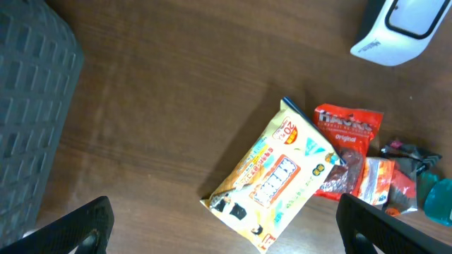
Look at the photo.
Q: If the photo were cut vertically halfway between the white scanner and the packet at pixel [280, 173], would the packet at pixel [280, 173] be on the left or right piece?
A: left
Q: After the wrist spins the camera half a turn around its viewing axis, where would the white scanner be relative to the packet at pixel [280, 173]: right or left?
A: left
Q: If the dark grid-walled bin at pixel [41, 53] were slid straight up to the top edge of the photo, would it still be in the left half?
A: yes
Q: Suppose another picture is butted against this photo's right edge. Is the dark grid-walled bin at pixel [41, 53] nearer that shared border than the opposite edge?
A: no
